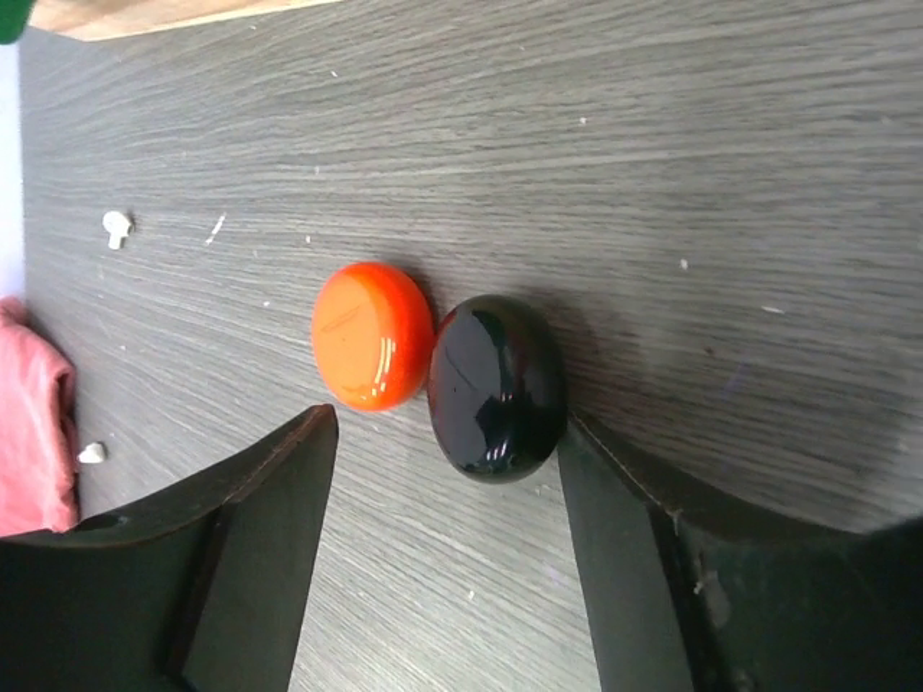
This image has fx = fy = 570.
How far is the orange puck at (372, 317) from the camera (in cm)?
17.8
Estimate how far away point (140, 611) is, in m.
0.06
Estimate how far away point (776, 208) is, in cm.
11.5
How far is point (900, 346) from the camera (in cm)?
10.3
